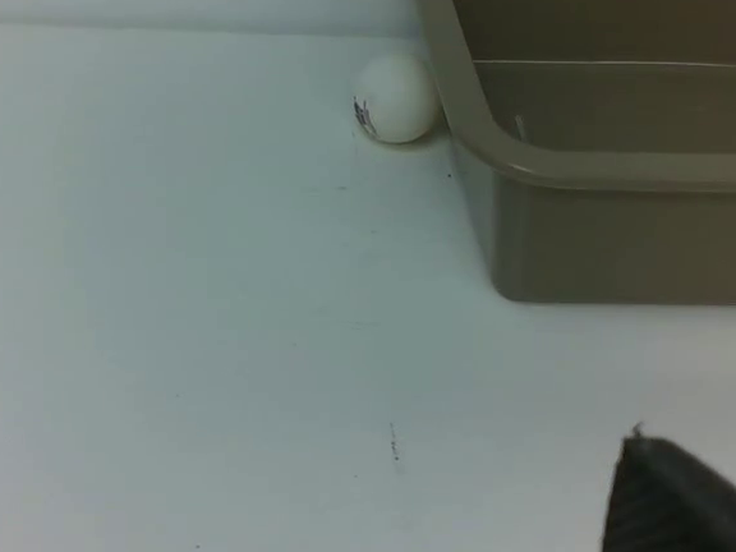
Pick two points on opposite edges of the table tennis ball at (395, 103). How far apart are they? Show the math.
True size: about 3.9 cm
Opposite edges: (380, 57), (408, 140)
Apparent size = sqrt((408 - 380)^2 + (140 - 57)^2) = 88 px
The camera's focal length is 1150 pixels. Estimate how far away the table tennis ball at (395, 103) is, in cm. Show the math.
Distance = focal length * true size / apparent size = 1150 * 3.9 / 88 = 51.0 cm
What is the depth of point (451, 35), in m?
0.432
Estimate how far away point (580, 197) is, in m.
0.387
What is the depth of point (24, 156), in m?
0.501
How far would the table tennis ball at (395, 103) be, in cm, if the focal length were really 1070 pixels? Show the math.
Distance = focal length * true size / apparent size = 1070 * 3.9 / 88 = 47.4 cm
